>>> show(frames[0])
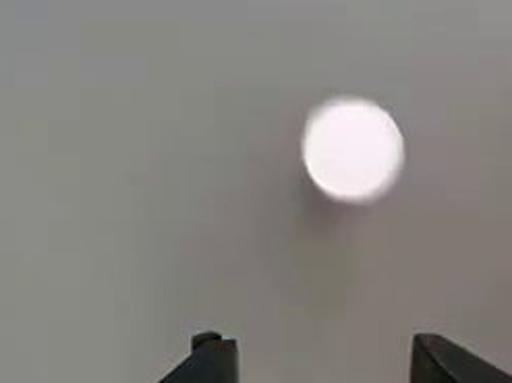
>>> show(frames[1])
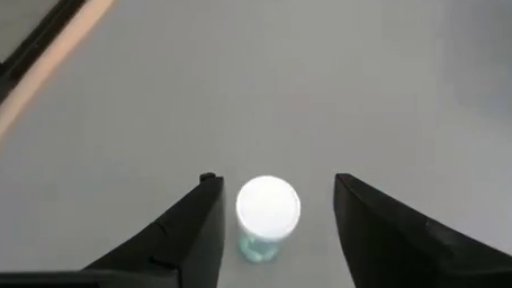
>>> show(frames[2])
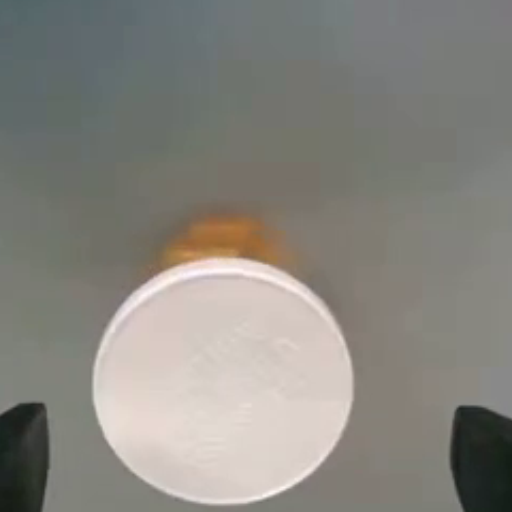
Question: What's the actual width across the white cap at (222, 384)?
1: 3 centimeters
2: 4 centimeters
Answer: 2

